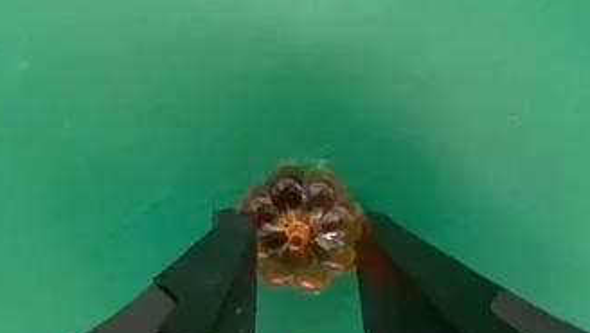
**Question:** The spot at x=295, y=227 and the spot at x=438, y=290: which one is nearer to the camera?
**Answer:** The spot at x=438, y=290 is the nearer one.

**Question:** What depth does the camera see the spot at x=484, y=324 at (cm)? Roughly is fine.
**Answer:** Looks like 7 cm.

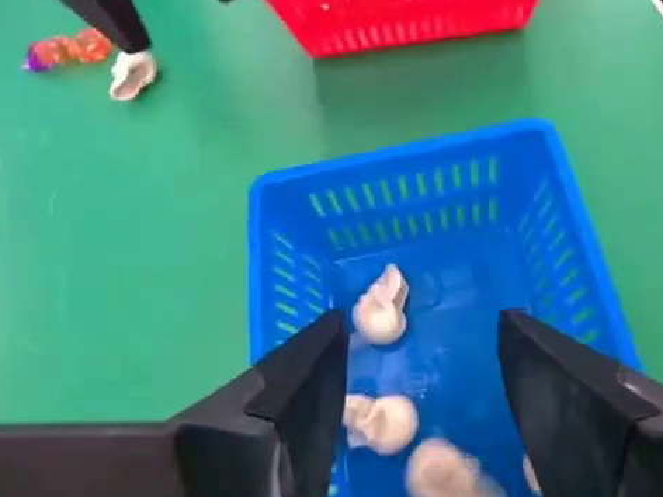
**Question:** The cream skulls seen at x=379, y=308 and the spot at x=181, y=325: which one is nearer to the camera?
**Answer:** The cream skulls seen at x=379, y=308 is the nearer one.

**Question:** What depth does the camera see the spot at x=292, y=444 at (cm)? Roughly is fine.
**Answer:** Looks like 7 cm.

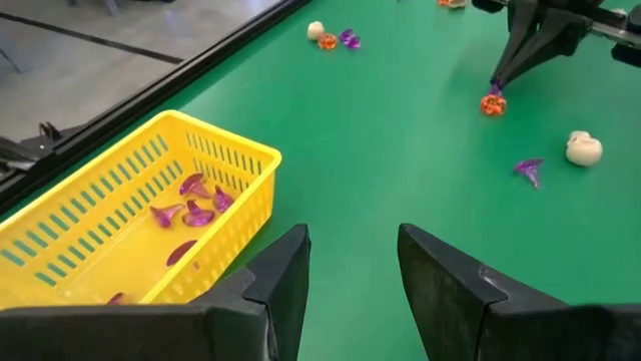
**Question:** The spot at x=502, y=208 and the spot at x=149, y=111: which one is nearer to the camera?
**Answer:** The spot at x=502, y=208 is the nearer one.

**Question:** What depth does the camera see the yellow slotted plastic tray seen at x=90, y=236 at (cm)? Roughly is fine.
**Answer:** Looks like 22 cm.

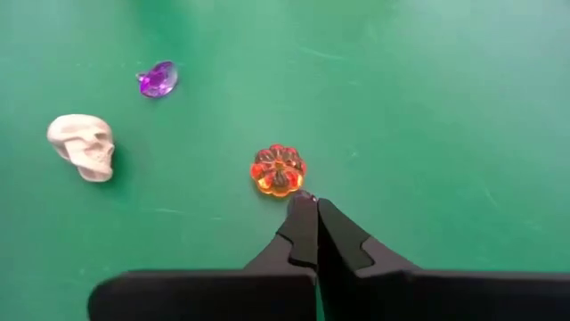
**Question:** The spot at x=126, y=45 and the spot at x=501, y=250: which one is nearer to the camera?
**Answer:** The spot at x=501, y=250 is the nearer one.

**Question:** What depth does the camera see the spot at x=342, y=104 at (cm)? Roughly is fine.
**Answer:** Looks like 16 cm.

